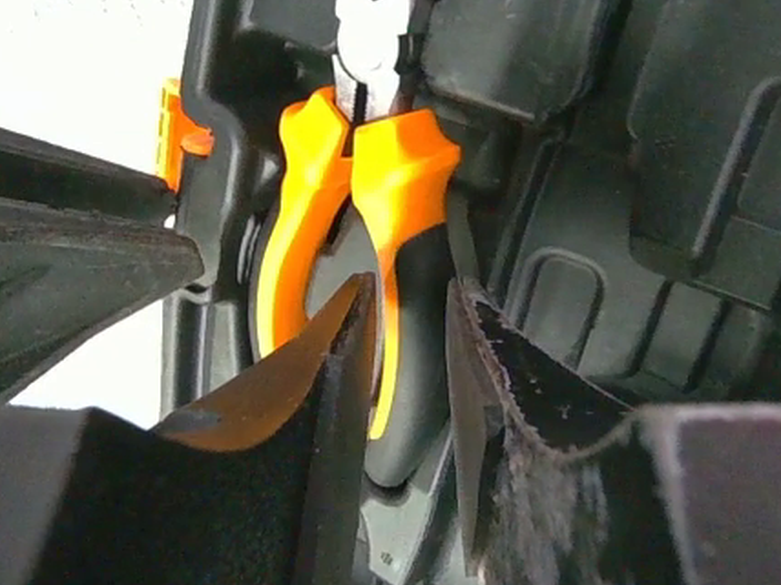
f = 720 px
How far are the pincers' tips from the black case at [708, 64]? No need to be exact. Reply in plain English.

Measured at the fingertips, my distance to the black case is 72 mm.

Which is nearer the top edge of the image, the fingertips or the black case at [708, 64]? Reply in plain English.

The black case at [708, 64] is closer to the top edge than the fingertips.

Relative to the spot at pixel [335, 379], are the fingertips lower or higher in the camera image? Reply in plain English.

The fingertips are higher in the camera image.

